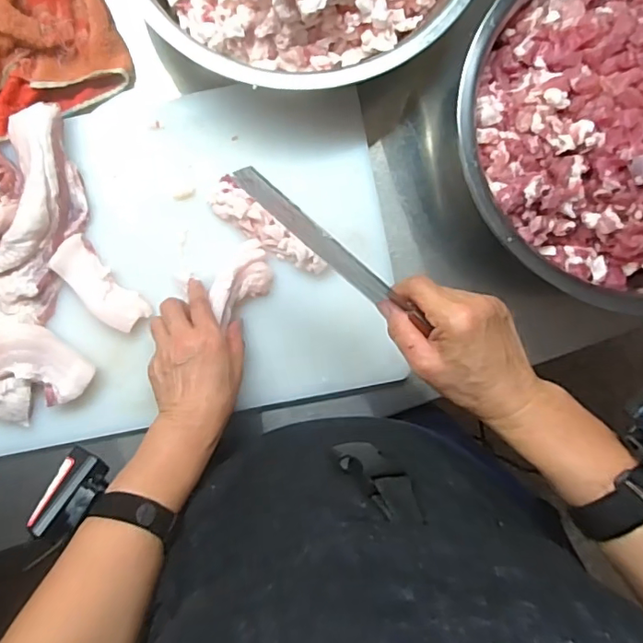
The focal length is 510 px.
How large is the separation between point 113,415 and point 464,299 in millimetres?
394

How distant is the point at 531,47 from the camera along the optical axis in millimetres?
473

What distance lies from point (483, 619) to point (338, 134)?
42.0 cm

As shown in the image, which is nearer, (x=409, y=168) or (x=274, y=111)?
(x=274, y=111)

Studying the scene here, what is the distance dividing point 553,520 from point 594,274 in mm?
251

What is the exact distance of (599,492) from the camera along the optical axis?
38.5 centimetres

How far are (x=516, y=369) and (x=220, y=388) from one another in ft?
0.770

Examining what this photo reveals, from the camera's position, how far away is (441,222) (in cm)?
65.0

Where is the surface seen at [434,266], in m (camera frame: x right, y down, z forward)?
(0.135, -0.073, 0.667)

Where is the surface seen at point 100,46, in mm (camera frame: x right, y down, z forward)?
(-227, -284, 468)

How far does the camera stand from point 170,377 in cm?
45.3

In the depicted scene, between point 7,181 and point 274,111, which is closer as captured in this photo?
point 7,181

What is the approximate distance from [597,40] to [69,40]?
0.496 m

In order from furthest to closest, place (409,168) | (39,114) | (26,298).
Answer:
(409,168) > (26,298) > (39,114)

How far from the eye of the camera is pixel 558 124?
473 millimetres

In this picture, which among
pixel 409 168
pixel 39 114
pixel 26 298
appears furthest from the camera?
pixel 409 168

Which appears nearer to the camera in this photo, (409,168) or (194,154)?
(194,154)

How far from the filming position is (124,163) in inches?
19.65

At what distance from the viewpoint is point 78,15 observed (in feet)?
1.469

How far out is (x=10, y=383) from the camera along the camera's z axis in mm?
501

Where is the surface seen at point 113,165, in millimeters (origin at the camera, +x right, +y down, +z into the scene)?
(-218, -163, 497)

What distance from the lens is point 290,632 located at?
0.222m
